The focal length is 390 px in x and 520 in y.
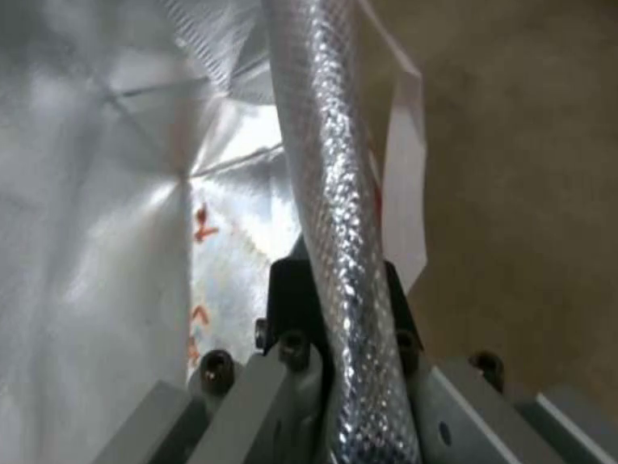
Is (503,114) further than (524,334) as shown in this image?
Yes

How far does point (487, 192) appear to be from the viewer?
57.4cm

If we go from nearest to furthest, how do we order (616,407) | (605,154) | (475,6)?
(616,407) < (605,154) < (475,6)

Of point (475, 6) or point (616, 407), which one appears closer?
point (616, 407)

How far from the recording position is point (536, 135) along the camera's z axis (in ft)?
2.00

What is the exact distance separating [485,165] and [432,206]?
0.10 m

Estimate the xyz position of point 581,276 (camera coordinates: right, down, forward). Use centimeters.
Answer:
(34.7, 4.3, 51.0)

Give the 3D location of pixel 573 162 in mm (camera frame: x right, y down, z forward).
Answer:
(386, -76, 586)

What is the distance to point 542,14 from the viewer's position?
0.71 meters

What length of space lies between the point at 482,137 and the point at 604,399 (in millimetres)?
308

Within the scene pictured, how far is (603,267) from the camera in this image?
0.52 metres

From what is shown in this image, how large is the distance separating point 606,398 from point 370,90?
46.1 centimetres

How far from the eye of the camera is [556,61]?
2.198ft

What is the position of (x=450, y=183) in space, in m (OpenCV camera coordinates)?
(0.206, -0.052, 0.582)

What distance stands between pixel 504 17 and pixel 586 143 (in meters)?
0.23

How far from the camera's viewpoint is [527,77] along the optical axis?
2.166ft

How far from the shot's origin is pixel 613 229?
53.6cm

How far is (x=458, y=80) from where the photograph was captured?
0.67 m

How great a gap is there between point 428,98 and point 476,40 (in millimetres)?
138

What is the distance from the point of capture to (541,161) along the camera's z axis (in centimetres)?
59.1

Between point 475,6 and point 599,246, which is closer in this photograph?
point 599,246

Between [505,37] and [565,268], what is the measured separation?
344 mm

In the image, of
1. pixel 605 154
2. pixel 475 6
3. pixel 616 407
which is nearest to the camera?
pixel 616 407
